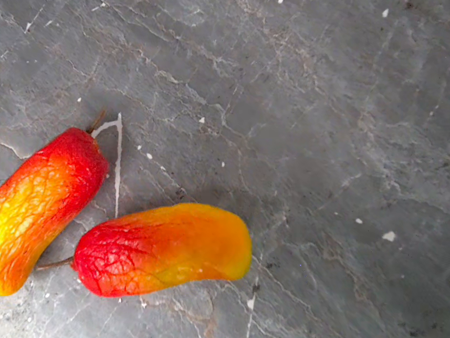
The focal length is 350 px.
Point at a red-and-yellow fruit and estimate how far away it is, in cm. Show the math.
Location: (24, 214)
Opposite edges: (3, 184), (61, 231)
Apparent size = √((61 − 3)² + (231 − 184)²) = 75 px
Physical size ≈ 3.3 cm
Distance from the camera = focal length × physical size / apparent size = 350 × 3.3 / 75 = 15.4 cm
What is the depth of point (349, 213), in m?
0.18
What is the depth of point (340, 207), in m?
0.18
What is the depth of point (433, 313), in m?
0.17
